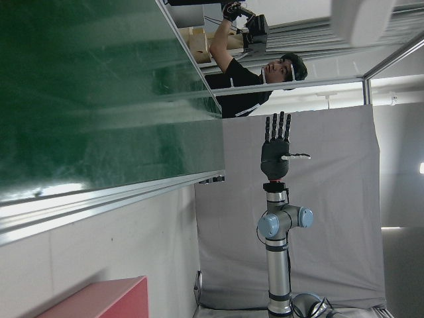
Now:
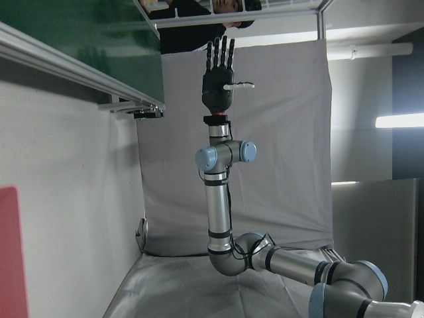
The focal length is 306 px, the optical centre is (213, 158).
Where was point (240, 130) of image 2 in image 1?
[292, 189]
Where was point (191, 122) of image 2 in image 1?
[245, 181]
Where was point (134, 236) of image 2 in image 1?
[193, 290]
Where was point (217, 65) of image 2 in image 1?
[275, 137]
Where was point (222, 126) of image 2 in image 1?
[280, 193]
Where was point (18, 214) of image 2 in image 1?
[146, 299]
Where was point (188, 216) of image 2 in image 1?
[241, 269]
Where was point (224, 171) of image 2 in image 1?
[284, 237]
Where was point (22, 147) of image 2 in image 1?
[130, 228]
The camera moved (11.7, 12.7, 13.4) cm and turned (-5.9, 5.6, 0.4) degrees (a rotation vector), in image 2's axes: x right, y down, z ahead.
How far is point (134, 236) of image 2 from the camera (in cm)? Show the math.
Match in image 1: (193, 290)
Lens distortion: small
Without the rotation = (193, 290) rotated by (5.9, -5.6, -0.4) degrees = (165, 256)
Disparity in x = 165 - 134 = 31 px
Pixels from centre = 165 - 213 = -48 px
Depth = (focal length * move right - pixels from centre * move ahead) / disparity = (306 * 11.7 - (-48) * 13.4) / 31 = (3580.2 - (-643.2)) / 31 = 4223.4 / 31 = 136.2 cm
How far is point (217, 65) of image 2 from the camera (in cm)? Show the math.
Match in image 1: (275, 137)
Lens distortion: small
Without the rotation = (275, 137) rotated by (5.9, -5.6, -0.4) degrees = (245, 105)
Disparity in y = 105 - 65 = 40 px
Pixels from centre = 105 - 158 = -53 px
Depth = (focal length * move down - pixels from centre * move ahead) / disparity = (306 * 12.7 - (-53) * 13.4) / 40 = (3886.2 - (-710.2)) / 40 = 4596.4 / 40 = 114.9 cm
